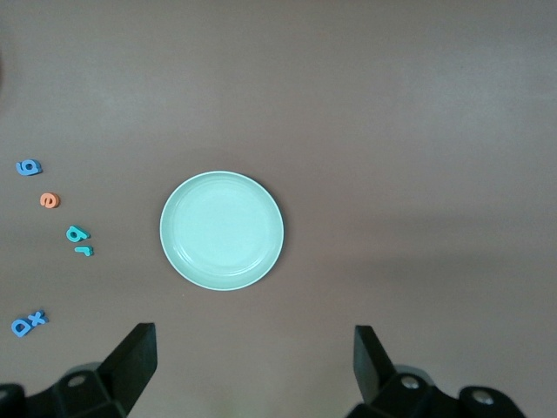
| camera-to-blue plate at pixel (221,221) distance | 56 cm |
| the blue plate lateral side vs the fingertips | left |
